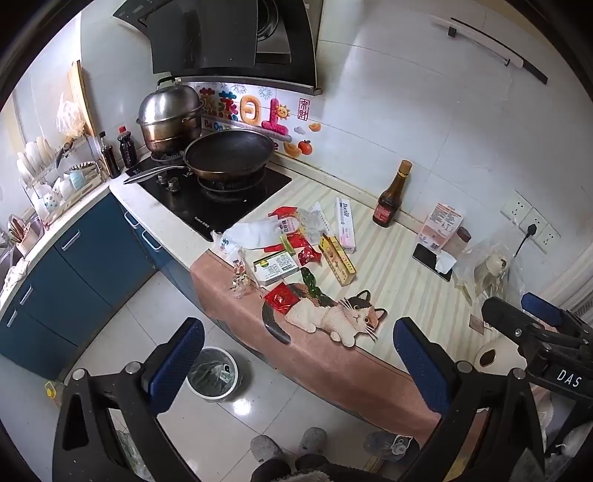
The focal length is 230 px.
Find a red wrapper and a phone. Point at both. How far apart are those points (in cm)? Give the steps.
Red wrapper: at (281, 297), depth ~ 52.7 cm
Phone: at (423, 255), depth ~ 66.4 cm
Gap in the image plane ~ 46.2 cm
Depth gap = 66.4 - 52.7 = 13.7 cm
Distance = sqrt(gap in the image plane**2 + depth gap**2) = sqrt(46.2**2 + 13.7**2) = 48.2 cm
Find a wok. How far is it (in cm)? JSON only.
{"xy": [225, 156], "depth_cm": 74.3}
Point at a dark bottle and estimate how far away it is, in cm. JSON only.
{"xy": [390, 201], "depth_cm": 65.1}
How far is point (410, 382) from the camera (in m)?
0.42
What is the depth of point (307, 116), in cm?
69.0
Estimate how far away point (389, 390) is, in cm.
40.6
